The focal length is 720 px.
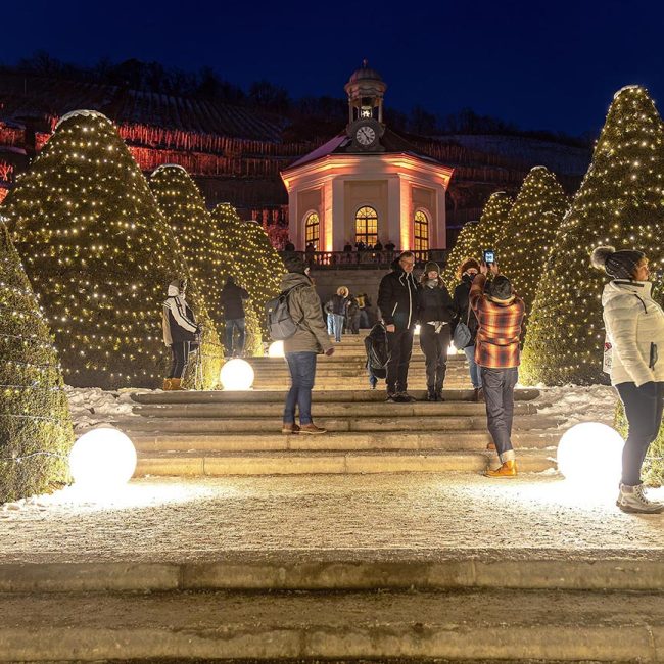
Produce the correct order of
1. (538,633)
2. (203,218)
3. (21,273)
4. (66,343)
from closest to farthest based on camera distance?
(538,633) < (21,273) < (66,343) < (203,218)

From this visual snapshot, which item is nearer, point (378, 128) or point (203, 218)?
point (203, 218)

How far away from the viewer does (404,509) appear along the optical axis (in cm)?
525

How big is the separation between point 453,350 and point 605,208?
6.47 meters

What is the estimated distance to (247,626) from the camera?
3332 mm

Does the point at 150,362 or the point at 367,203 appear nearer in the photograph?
the point at 150,362

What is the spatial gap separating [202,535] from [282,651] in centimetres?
143

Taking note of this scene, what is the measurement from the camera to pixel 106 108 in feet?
179

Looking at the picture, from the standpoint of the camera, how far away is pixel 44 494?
5875 millimetres

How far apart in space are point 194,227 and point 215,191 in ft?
99.8

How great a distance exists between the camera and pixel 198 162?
46.7 m

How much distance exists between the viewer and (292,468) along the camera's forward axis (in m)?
7.07

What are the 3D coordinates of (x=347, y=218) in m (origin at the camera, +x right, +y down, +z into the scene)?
(0.80, -5.73, 36.03)

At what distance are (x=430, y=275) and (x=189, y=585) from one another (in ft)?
21.7

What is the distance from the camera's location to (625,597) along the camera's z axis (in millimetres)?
3646

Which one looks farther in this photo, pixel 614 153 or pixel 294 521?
pixel 614 153

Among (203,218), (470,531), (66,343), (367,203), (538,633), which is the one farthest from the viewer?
(367,203)

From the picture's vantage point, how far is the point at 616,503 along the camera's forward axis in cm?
524

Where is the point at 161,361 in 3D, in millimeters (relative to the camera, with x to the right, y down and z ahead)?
(-2451, 420, 10320)

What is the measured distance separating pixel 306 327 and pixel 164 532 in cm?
344

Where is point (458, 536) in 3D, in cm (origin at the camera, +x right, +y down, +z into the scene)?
(78, 126, 441)

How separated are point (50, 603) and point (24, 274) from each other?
356cm

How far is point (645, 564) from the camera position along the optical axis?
3787 mm
